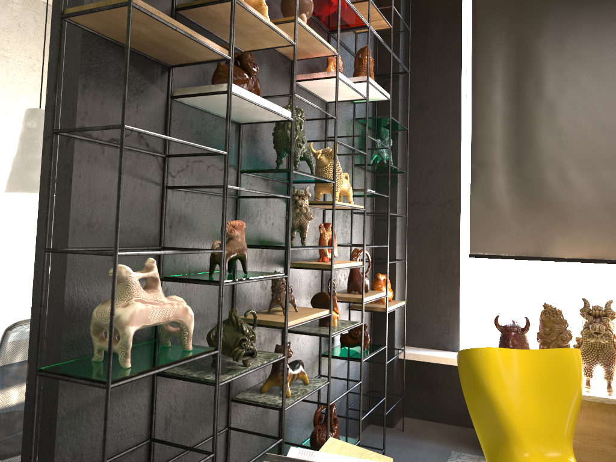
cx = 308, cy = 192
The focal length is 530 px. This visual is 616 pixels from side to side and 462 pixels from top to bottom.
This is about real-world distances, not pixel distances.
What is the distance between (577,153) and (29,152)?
145 inches

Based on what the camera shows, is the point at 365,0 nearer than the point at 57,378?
No

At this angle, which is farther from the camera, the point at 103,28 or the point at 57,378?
the point at 103,28

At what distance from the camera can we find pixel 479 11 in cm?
431

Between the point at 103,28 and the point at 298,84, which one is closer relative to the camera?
the point at 103,28

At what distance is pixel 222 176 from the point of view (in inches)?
90.4

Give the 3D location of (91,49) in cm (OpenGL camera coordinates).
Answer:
(-67, 44, -165)

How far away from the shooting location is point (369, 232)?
162 inches

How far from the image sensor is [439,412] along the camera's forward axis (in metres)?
4.18

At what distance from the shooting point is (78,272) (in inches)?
63.0

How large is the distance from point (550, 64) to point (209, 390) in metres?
3.40

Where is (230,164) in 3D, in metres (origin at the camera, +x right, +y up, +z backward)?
(-0.34, 0.12, -2.36)

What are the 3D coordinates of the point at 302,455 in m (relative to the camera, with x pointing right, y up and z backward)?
(-0.02, -0.96, -1.95)

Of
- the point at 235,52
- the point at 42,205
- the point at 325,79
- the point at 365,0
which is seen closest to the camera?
the point at 42,205

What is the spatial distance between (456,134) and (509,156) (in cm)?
44

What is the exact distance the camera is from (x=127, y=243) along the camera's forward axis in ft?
5.86

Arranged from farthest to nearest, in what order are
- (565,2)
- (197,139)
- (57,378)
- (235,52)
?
(565,2) → (235,52) → (197,139) → (57,378)

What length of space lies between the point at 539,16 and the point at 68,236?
3.84m

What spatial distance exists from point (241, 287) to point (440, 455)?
2116 millimetres

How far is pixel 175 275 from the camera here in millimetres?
1978

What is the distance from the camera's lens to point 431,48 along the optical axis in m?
4.45

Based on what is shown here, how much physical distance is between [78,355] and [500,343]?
8.95ft

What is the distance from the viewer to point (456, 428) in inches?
161
